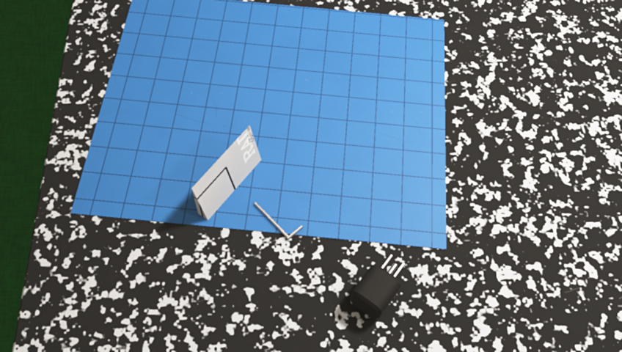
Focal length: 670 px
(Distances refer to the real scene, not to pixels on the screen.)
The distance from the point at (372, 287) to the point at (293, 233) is 9 centimetres.
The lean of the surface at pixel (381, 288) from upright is 89 degrees.
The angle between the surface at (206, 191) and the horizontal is 77 degrees.
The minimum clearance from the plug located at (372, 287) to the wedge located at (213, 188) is 15 centimetres.
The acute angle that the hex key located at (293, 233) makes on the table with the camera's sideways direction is 47 degrees.
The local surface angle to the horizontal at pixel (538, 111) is 0 degrees.
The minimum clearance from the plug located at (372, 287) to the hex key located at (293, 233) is 7 centimetres.
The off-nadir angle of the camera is 29 degrees.
